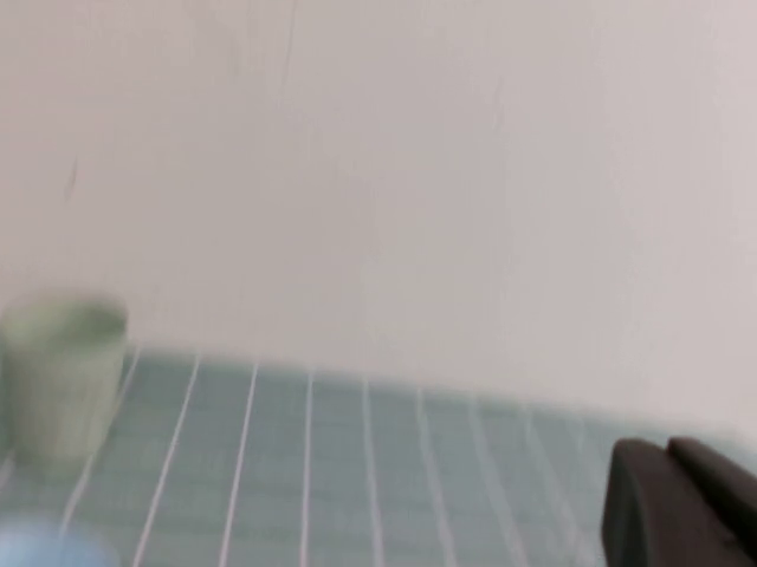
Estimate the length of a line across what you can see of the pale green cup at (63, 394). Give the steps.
Physical span ≈ 12.5 cm
Endpoints: (63, 294), (63, 477)
Span in the image = 477 - 294 = 183 px
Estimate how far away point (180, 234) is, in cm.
59.8
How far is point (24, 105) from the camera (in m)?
0.547
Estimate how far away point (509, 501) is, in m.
0.550
